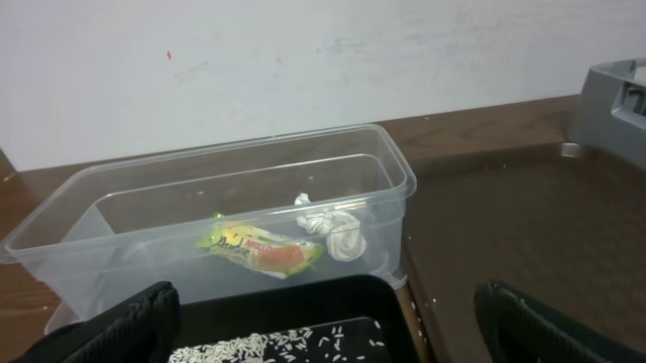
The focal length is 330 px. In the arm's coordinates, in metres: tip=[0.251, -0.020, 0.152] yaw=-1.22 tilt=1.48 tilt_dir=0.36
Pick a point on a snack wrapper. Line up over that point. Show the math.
Snack wrapper: at (277, 255)
Where the gripper would land: below the image
Error right in the image ≈ -0.048 m
Error up in the image ≈ 0.131 m
Image right, in the arm's axes = (cos(yaw), sin(yaw)) = (cos(-1.22), sin(-1.22)) = (0.344, -0.939)
Image up, in the arm's axes = (-sin(yaw), cos(yaw)) = (0.939, 0.344)
Move = error right * image right + error up * image up = -0.048 * (0.344, -0.939) + 0.131 * (0.939, 0.344) = (0.106, 0.090) m
New position = tip + move = (0.251, -0.020) + (0.106, 0.090) = (0.357, 0.070) m
Distance to move = sqrt(0.106^2 + 0.090^2) = 0.139 m
Lined up before the move (within 0.02 m)? 0.139 >= 0.02, so no
